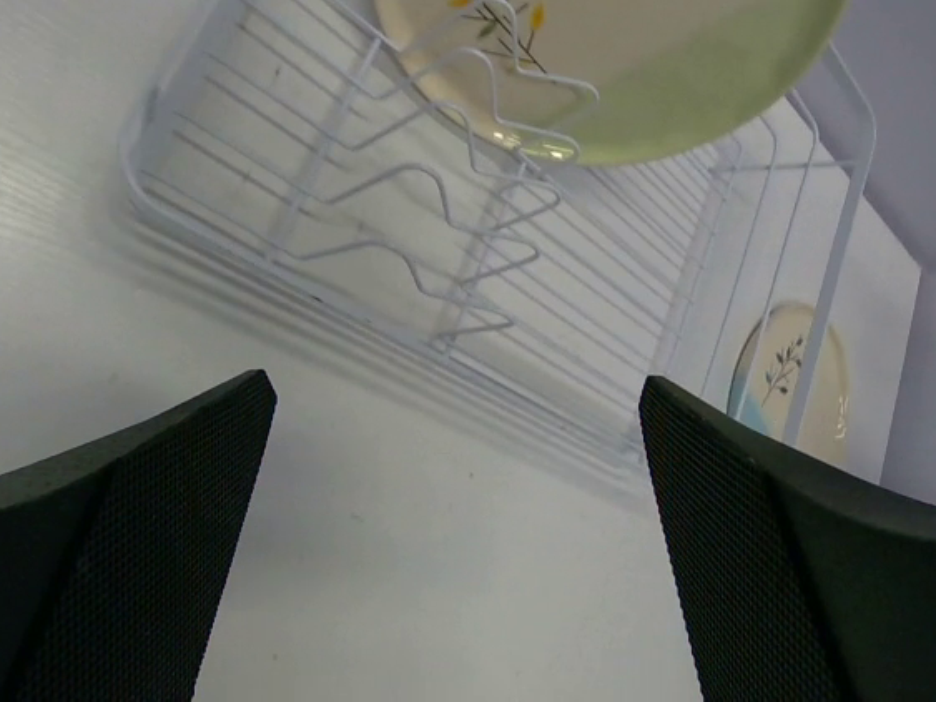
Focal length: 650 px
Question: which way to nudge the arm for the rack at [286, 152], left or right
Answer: Left.

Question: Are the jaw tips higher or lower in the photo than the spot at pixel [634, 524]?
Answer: Higher.

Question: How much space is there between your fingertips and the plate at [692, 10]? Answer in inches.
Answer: 9.2 inches.

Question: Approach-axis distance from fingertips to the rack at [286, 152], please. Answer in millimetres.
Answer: 180 millimetres.

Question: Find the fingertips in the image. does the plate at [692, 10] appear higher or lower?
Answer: Higher.

